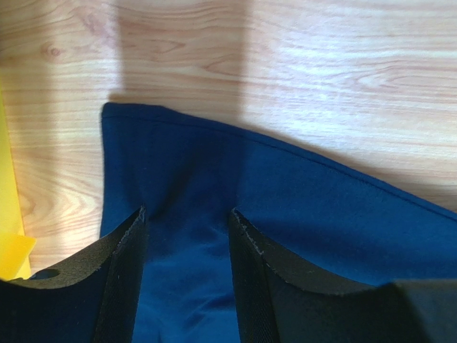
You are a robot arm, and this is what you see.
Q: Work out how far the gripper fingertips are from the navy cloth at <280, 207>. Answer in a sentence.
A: The fingertips are 4.4 cm from the navy cloth at <280, 207>.
